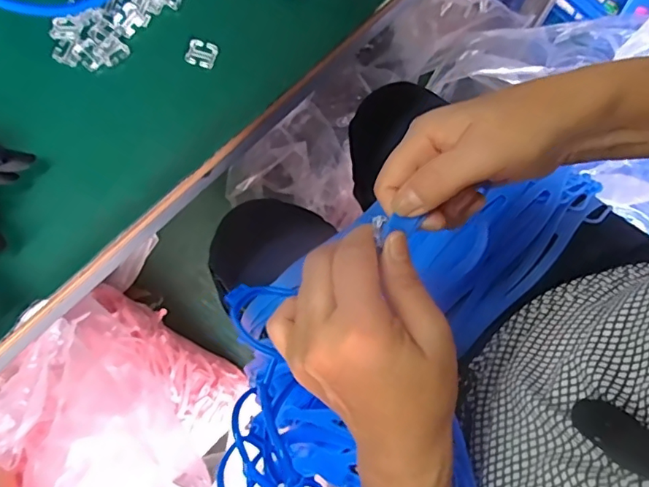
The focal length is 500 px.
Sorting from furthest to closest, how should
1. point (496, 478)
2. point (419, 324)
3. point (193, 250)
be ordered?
point (193, 250)
point (496, 478)
point (419, 324)

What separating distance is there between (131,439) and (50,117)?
0.439m

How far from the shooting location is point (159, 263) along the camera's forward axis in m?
1.056

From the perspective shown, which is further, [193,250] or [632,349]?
[193,250]

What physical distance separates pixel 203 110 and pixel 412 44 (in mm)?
773

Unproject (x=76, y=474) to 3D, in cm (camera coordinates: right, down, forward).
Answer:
(-28.1, 26.2, 58.4)

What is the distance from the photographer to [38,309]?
325mm

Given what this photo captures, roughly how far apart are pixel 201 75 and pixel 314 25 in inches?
3.39

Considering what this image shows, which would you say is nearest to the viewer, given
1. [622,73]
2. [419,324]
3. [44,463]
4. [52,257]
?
[419,324]

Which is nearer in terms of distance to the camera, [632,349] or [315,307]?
[315,307]

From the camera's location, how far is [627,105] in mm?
257

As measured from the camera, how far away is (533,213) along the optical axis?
440 mm

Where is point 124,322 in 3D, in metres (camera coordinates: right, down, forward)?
(-0.303, 0.120, 0.785)

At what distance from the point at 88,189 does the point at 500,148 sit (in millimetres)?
257

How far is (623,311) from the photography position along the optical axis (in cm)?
30.5

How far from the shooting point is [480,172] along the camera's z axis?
23.9cm

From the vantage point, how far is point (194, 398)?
87.0cm

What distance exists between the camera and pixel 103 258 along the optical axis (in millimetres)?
332

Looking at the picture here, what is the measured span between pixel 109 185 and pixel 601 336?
0.327 meters

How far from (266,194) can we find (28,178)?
666mm

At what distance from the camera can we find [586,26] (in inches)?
29.78

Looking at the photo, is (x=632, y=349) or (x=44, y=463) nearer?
(x=632, y=349)

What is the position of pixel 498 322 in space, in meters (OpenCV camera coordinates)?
(0.143, 0.065, 0.403)
